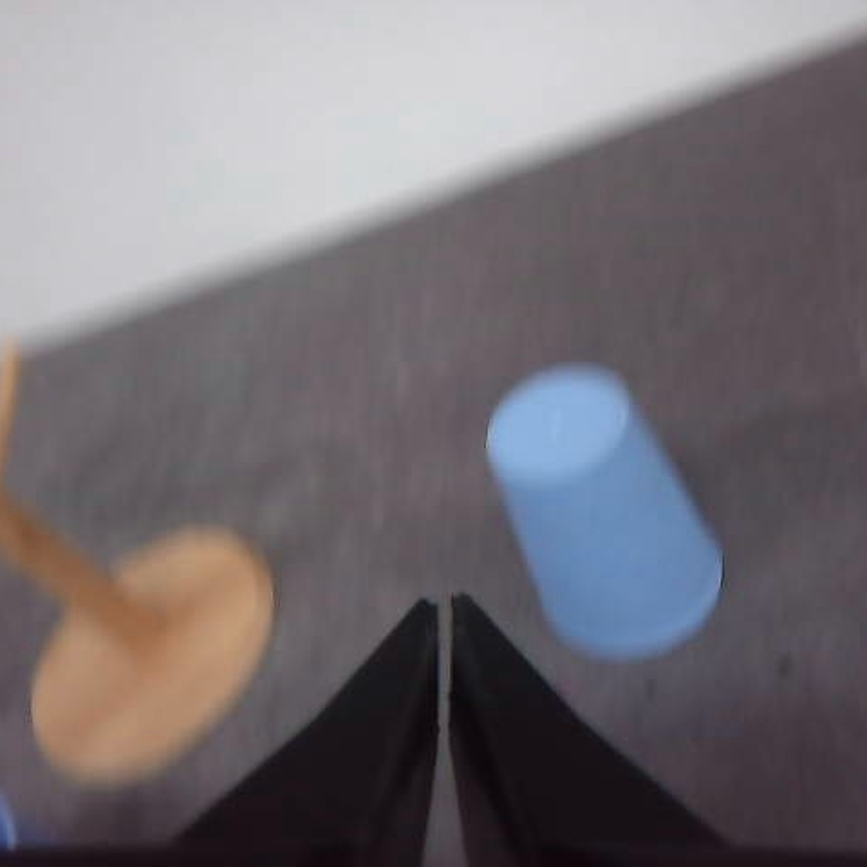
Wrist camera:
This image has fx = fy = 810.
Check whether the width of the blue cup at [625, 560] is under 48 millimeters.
Nope
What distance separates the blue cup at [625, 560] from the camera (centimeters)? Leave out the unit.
31.7
